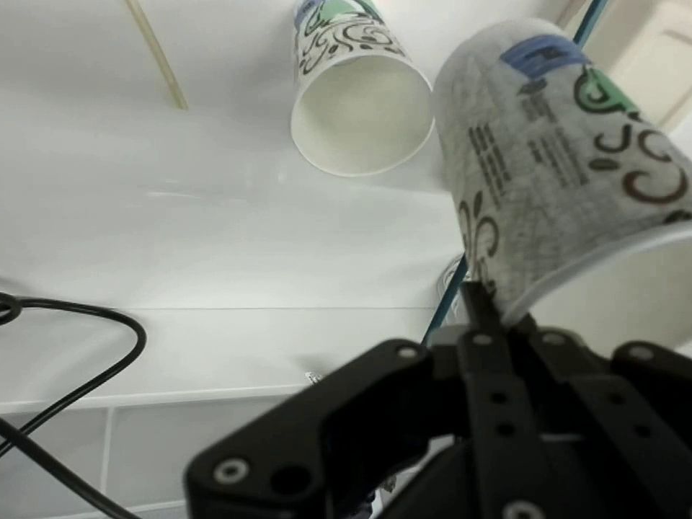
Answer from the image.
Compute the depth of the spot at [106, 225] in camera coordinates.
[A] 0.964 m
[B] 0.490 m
[B]
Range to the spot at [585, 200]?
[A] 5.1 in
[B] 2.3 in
[A]
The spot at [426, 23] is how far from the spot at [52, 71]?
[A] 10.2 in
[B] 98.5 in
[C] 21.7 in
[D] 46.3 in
[A]
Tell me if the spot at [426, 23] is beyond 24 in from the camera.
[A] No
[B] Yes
[A]
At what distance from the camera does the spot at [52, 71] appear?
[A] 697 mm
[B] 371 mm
[B]
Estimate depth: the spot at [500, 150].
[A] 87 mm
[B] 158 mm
[B]
